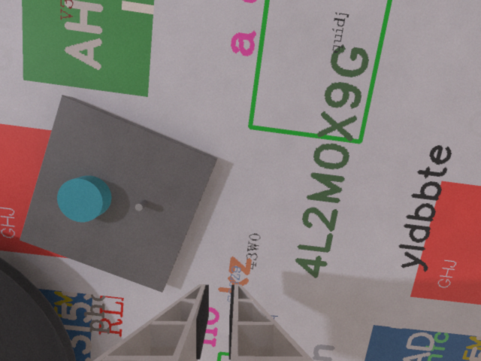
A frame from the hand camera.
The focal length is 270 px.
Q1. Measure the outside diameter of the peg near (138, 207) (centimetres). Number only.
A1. 0.5

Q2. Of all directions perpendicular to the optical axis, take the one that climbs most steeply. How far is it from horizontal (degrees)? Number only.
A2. 11

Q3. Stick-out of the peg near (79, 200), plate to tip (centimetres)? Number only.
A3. 1.2

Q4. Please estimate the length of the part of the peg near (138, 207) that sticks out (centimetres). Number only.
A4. 1.0

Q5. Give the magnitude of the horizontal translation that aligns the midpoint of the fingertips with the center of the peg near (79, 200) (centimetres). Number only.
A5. 9.9

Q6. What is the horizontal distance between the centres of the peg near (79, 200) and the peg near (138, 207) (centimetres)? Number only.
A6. 3.5

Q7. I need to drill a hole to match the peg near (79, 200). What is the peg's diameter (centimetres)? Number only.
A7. 2.7

